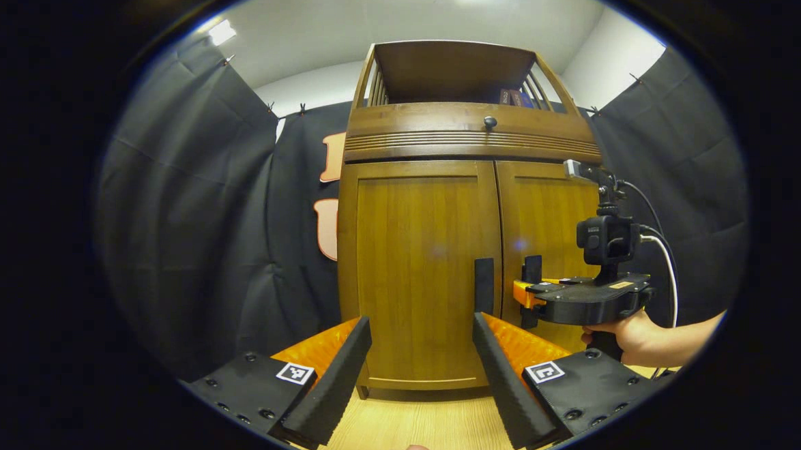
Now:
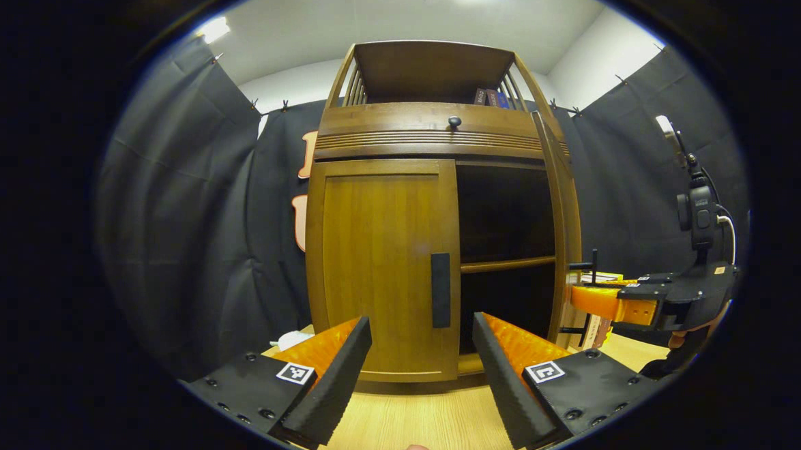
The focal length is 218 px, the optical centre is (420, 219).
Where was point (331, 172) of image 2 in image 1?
[364, 174]
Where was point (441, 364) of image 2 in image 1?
[475, 370]
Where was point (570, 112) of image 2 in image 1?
[589, 112]
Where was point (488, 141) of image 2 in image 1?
[524, 142]
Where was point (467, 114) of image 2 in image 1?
[500, 115]
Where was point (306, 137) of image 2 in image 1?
[326, 140]
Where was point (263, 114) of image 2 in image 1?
[280, 117]
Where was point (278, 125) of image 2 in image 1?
[296, 129]
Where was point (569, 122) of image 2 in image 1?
[590, 122]
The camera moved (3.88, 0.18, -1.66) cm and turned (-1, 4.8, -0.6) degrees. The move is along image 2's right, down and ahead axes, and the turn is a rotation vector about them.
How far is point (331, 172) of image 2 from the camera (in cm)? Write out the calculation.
Same point in image 1: (364, 174)
Lens distortion: too large to triangulate
Depth ≈ 39.5 cm
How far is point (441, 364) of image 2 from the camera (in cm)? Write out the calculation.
Same point in image 1: (475, 370)
Lens distortion: too large to triangulate
Depth ≈ 36.8 cm
